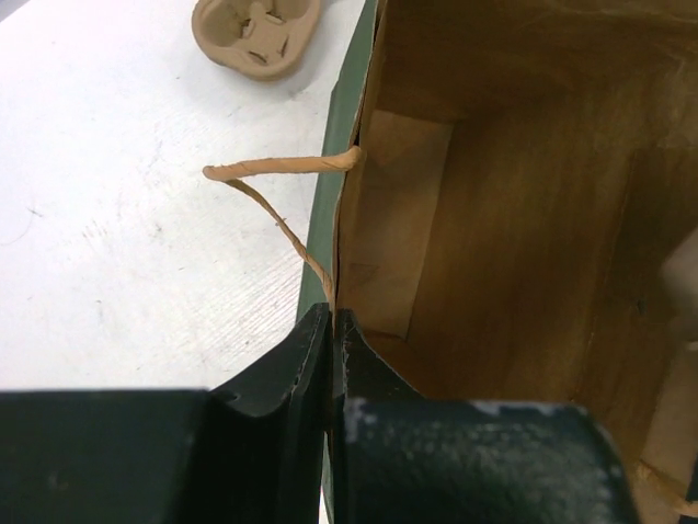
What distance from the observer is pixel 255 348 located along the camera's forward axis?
0.422 metres

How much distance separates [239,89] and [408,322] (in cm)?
28.6

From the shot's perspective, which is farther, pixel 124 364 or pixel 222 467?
pixel 124 364

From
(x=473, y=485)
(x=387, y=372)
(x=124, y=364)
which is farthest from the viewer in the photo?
(x=124, y=364)

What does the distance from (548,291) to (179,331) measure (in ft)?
1.126

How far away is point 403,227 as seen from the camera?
371 mm

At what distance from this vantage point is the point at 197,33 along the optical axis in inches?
15.13

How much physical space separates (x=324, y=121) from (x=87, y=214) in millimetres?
261

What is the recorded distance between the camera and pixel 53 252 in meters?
0.436

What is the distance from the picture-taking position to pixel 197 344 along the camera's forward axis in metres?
0.424

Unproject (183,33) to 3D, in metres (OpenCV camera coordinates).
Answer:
(-0.171, -0.236, 0.442)

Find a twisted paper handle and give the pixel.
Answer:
(272, 169)

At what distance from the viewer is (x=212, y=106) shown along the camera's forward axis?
0.437 m

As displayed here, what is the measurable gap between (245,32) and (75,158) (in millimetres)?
218

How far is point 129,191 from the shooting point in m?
0.436

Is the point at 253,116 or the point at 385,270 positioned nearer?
the point at 385,270

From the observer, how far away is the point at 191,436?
0.031 m

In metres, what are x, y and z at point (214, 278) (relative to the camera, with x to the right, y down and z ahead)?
(-0.134, 0.017, 0.427)
